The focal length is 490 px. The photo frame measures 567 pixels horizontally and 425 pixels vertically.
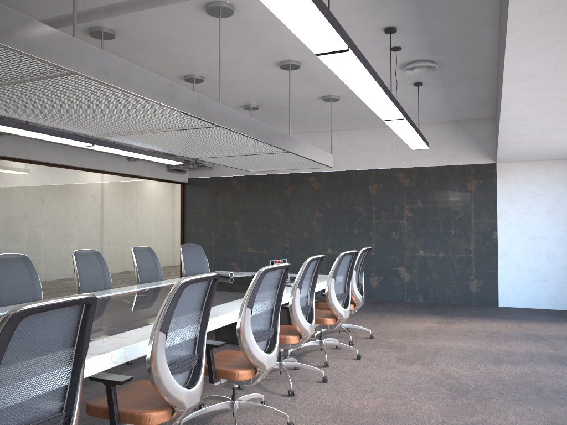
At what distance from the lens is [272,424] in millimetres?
3502

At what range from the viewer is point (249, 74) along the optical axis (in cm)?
626

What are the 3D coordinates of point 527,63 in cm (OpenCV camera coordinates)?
(170, -103, 342)

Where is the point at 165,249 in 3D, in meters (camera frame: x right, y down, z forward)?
(-2.57, 0.81, 10.66)

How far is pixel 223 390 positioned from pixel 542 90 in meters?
3.70

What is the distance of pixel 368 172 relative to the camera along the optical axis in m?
9.63

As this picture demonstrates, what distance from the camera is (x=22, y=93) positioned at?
10.9ft

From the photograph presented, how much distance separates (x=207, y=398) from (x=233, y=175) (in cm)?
743

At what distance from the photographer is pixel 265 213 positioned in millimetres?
10477

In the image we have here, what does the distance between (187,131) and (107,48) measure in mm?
1589

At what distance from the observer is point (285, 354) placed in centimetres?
541

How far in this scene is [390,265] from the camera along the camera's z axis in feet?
30.9

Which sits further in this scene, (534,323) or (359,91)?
(534,323)

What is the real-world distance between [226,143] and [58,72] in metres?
2.53

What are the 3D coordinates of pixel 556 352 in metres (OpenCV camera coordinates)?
(3.04, 1.57, 5.48)

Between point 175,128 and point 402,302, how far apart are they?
6129mm

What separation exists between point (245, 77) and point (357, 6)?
2352 millimetres

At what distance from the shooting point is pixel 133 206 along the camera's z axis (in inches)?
383

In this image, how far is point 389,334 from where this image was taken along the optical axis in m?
6.43

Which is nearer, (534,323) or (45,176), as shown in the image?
(534,323)

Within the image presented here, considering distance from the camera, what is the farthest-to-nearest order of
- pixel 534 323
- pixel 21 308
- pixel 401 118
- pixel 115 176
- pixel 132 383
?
pixel 115 176, pixel 534 323, pixel 401 118, pixel 132 383, pixel 21 308

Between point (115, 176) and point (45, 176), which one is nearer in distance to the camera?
point (45, 176)

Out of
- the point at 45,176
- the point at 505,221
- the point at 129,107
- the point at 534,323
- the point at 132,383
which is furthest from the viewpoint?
the point at 505,221
